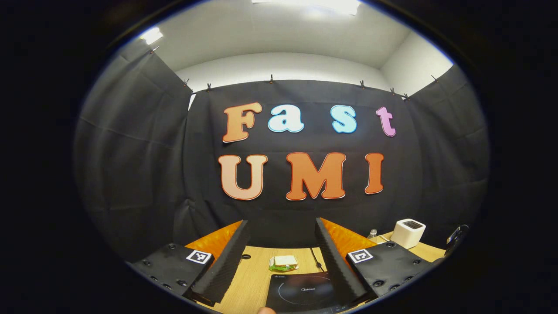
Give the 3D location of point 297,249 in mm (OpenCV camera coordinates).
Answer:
(114, 631, 677)

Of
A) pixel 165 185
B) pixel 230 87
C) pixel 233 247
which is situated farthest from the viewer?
pixel 230 87

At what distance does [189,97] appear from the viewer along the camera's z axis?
2.879ft

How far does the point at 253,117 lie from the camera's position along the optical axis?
84.8 cm

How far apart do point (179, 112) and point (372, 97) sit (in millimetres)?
1443

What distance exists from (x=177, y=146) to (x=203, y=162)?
0.723ft

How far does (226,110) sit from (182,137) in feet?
1.231

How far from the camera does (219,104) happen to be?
2.963ft

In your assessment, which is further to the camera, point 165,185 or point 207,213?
point 207,213

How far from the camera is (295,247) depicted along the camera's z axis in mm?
721

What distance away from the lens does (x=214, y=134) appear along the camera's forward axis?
0.862 m

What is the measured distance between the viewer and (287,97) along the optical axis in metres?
0.862

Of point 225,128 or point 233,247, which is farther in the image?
point 225,128

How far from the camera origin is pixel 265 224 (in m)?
0.761

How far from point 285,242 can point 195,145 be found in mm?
935

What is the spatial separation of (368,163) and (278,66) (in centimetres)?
188.7

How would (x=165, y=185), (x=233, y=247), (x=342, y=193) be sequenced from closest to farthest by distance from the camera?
(x=233, y=247) < (x=165, y=185) < (x=342, y=193)

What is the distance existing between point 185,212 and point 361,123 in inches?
50.22

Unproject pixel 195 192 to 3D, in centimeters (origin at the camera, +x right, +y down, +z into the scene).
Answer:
(-52.7, 24.3, 75.0)

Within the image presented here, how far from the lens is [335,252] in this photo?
73 mm

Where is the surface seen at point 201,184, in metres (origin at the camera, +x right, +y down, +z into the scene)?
(-0.507, 0.197, 0.806)

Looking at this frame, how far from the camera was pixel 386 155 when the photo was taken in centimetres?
72.0
